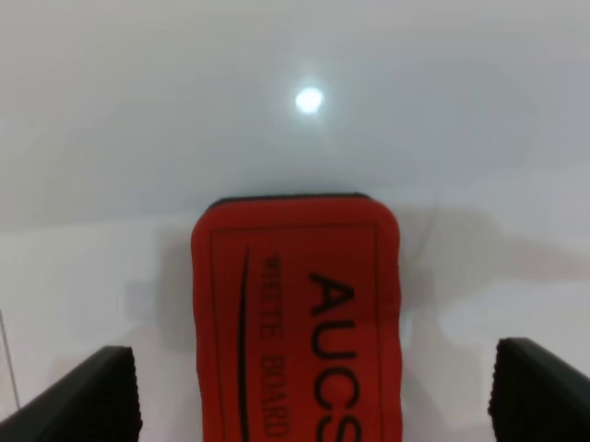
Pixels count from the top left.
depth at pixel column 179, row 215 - 15.5cm
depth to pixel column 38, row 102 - 14.6cm
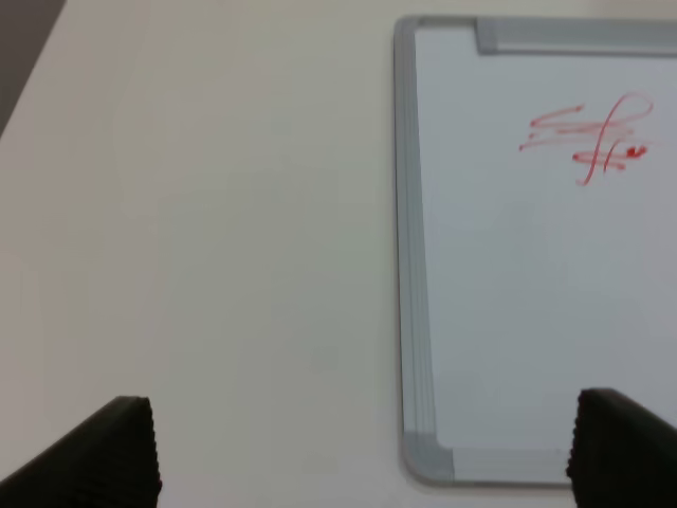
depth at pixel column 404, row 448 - 33.4cm
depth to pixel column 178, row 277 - 39.5cm
